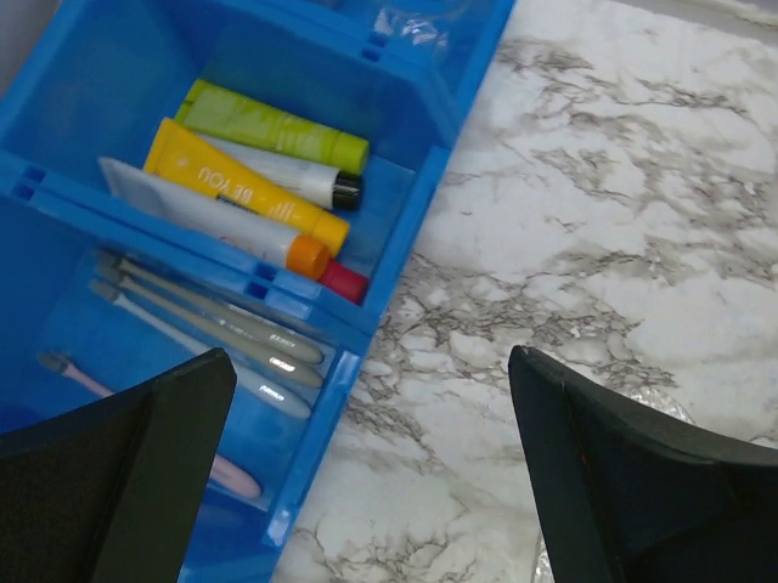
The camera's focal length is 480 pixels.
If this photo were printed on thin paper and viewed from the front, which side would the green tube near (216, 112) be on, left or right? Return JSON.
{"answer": "left"}
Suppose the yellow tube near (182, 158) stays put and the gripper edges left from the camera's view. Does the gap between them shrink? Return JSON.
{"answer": "yes"}
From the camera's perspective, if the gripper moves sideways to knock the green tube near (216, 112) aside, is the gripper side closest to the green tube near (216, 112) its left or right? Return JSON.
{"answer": "left"}
